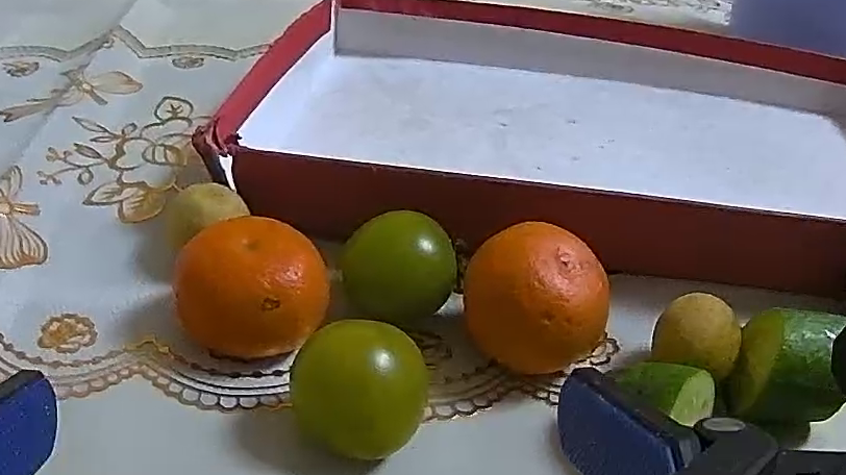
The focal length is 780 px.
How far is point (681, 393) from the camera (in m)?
0.170
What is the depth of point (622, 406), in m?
0.113
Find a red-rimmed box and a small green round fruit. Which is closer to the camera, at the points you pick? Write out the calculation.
Red-rimmed box: pixel (707, 157), depth ≈ 32.8 cm
Small green round fruit: pixel (359, 378), depth ≈ 17.8 cm
Comparison: 17.8 < 32.8
Closer: small green round fruit
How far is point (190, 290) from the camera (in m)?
0.212
